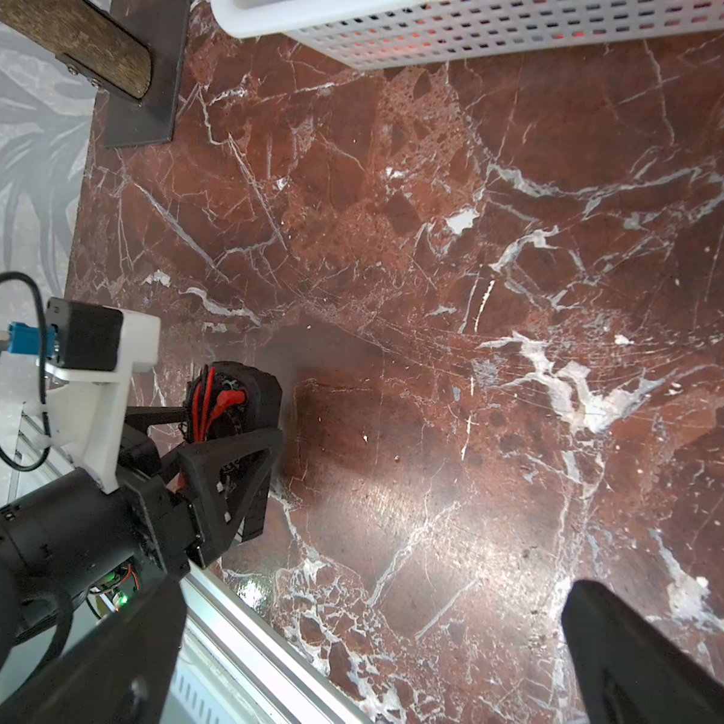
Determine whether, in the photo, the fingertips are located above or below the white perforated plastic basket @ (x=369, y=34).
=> below
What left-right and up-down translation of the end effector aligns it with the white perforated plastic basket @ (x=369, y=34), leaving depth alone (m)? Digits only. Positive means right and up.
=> -0.002, +0.143
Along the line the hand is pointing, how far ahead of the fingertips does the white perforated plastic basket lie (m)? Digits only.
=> 0.233
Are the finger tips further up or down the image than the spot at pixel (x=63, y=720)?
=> up
